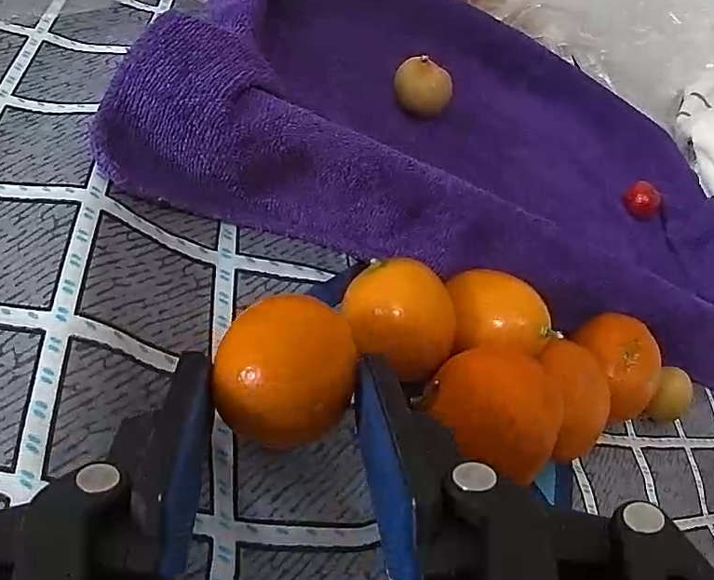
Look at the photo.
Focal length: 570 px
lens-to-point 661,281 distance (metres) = 0.214
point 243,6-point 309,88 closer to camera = point 243,6
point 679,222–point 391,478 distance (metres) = 0.334
